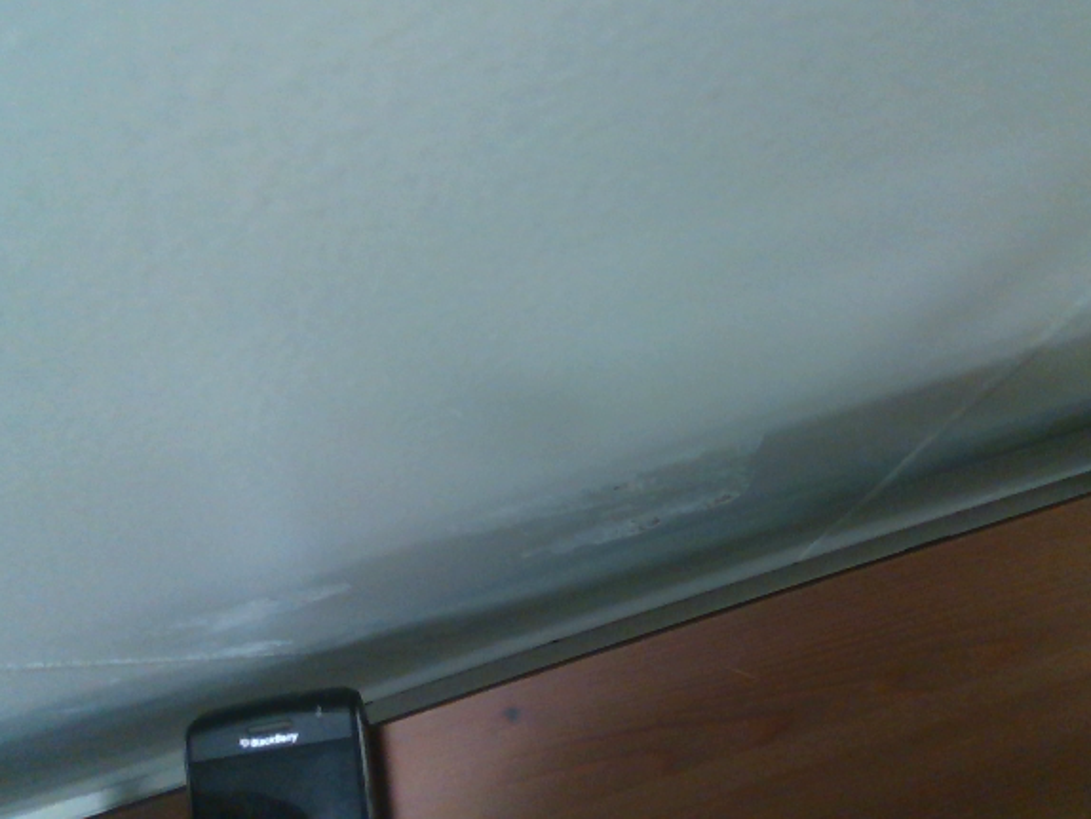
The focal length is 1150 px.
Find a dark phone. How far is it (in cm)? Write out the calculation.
Position in the image: (278, 761)
Edges: (187, 764), (367, 752)
Size in the image = √((367 - 187)² + (764 - 752)²) = 180 px
Physical size ≈ 5.7 cm
Distance = focal length × physical size / size in the image = 1150 × 5.7 / 180 = 36.4 cm
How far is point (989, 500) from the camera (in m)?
0.39
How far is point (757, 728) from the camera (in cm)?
37.3
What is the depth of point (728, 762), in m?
0.37
